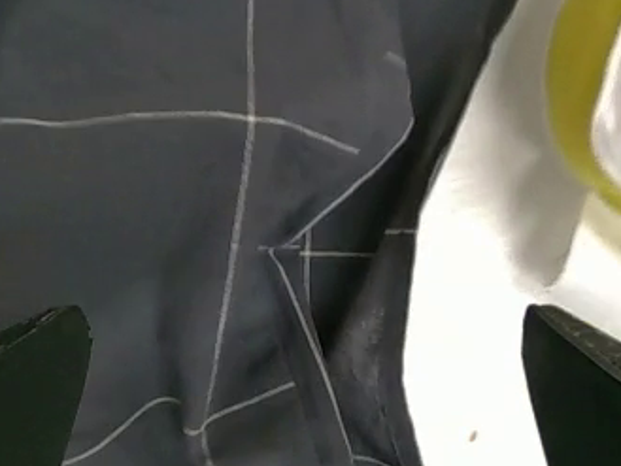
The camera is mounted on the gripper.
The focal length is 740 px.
Judge whether the spot at [274, 93] lies more than 10 centimetres away from the camera.
yep

For my depth test, please say which of the spot at [438, 402] and the spot at [201, 370] is the farther object.
the spot at [438, 402]

depth from camera for the spot at [299, 370]
No need to be exact. Don't use digits.
twenty-four centimetres

Depth to the spot at [438, 438], please. No need to be exact. Don't use digits.
twenty-seven centimetres

What distance is there between the spot at [410, 404] and the spot at [201, 370]? No need to be exact. Don't use digits.
eight centimetres

how about the spot at [199, 197], is it farther than 30 centimetres from the camera
nope

What is the depth value of the spot at [410, 404]? No need to be exact. Don't use digits.
twenty-seven centimetres

